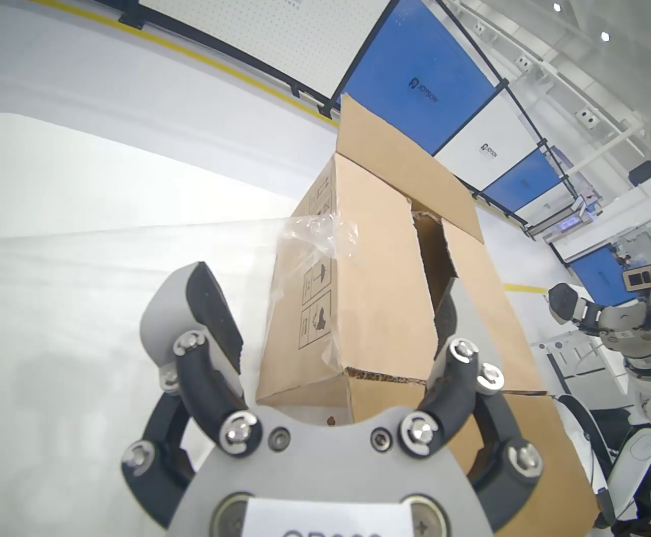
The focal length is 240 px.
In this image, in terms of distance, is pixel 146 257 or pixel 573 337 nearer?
pixel 146 257

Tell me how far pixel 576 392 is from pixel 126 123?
380.6 cm

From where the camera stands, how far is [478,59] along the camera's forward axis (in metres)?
2.014

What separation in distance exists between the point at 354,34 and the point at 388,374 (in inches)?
94.44

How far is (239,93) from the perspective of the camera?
5.262ft

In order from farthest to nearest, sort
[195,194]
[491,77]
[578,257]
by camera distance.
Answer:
[578,257] → [491,77] → [195,194]

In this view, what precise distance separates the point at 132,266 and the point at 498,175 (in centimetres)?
435.6

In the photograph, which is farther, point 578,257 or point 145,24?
point 578,257

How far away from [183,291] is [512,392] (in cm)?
30.9

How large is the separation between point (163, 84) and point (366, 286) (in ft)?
5.803

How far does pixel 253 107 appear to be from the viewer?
63.66 inches

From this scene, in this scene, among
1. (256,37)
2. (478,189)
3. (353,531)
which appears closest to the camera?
(353,531)

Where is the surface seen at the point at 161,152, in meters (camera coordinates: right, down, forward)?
(-0.767, -0.520, 1.051)

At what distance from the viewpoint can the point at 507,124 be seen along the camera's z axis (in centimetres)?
267.6

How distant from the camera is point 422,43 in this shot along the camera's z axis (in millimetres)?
1843

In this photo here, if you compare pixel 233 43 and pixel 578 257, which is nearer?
pixel 233 43

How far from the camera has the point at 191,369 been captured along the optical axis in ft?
0.224

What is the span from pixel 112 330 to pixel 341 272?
0.216m

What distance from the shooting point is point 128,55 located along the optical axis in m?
1.224

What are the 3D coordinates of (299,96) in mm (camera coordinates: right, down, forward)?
(-290, -1512, 2081)

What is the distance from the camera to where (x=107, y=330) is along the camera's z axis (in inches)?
8.24

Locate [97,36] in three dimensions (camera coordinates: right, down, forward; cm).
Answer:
(-129.3, -127.6, 116.1)

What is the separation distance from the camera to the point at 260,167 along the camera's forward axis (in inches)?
53.73
